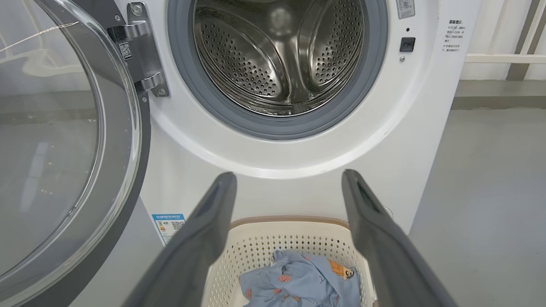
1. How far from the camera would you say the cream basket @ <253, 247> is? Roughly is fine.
57 cm.
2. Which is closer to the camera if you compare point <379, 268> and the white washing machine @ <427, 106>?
Point <379, 268>.
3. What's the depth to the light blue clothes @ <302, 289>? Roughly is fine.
44 cm.
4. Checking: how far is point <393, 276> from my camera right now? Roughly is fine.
7 cm.
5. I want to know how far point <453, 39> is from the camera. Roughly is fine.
36 cm.
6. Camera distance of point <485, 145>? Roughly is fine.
94 cm.
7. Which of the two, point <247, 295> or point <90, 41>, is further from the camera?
Point <247, 295>.
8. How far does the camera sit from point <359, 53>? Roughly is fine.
40 cm.
